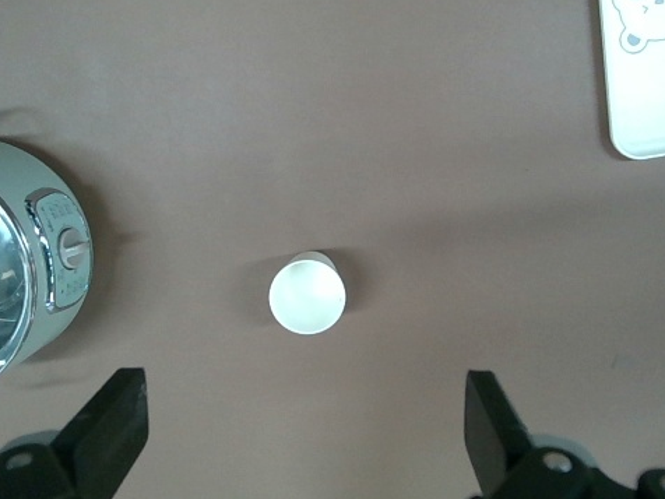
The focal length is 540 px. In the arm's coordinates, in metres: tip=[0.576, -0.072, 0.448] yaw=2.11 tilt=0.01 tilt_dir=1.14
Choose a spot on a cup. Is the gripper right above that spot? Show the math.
Cup: at (308, 294)
Where the gripper would land: (328, 210)
Offset right in the image ~ -0.020 m
Offset up in the image ~ -0.073 m
Image right, in the arm's axes = (cos(yaw), sin(yaw)) = (cos(2.11), sin(2.11)) = (-0.513, 0.858)
Image up, in the arm's axes = (-sin(yaw), cos(yaw)) = (-0.858, -0.513)
Move = offset right * image right + offset up * image up = -0.020 * (-0.513, 0.858) + (-0.073) * (-0.858, -0.513) = (0.073, 0.020) m
Goal = tip + move = (0.576, -0.072) + (0.073, 0.020) = (0.649, -0.052) m
Distance to move = sqrt(0.073**2 + 0.020**2) = 0.076 m
Lined up (within 0.02 m)? 0.076 >= 0.02, so no
